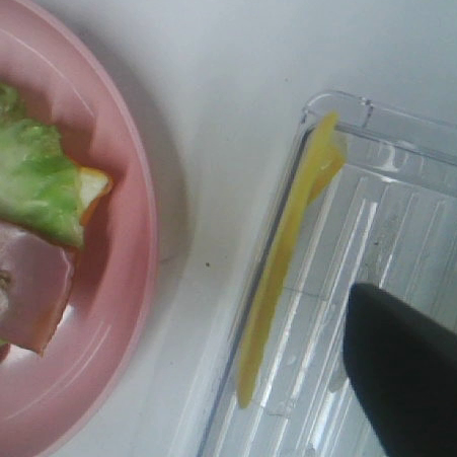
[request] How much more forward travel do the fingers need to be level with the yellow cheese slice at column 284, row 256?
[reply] 3.8 cm.
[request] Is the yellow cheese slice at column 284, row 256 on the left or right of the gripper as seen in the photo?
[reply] Right.
